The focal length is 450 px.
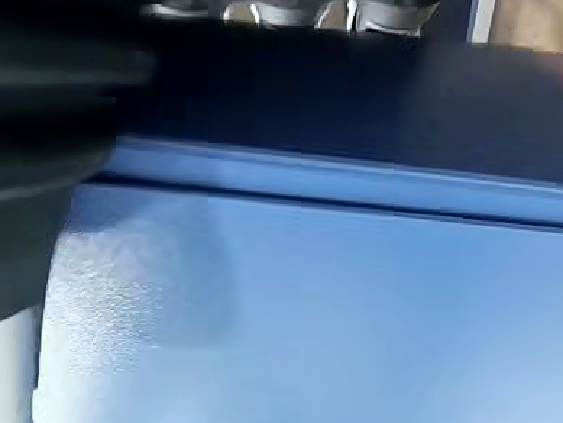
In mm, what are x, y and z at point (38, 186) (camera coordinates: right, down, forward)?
(-37, -4, 66)

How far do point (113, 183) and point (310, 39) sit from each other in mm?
67

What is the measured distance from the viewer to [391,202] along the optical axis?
0.333ft

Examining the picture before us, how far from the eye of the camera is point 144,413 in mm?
152

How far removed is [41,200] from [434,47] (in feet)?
0.361

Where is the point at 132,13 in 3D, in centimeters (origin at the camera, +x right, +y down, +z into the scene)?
(-2.2, -2.9, 6.7)

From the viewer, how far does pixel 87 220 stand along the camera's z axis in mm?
95

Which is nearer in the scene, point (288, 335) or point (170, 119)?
point (170, 119)

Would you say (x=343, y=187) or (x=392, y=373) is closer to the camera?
(x=343, y=187)

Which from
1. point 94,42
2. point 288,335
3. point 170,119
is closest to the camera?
point 94,42

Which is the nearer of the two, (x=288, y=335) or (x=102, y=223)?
(x=102, y=223)

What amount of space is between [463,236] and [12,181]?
0.091 meters

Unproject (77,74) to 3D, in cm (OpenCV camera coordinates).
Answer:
(-2.9, -2.0, 6.3)

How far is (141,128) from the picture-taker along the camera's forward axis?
80 mm

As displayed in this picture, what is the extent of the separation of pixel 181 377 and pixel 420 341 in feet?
0.213

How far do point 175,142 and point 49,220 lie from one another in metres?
0.027

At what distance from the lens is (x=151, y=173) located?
8.7 cm

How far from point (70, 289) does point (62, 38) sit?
73 millimetres

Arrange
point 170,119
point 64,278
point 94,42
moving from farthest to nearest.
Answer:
point 64,278 → point 170,119 → point 94,42

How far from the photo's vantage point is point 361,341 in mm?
132

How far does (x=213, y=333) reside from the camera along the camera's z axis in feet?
0.422

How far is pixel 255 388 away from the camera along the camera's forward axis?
0.130 m

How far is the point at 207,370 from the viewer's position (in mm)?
117
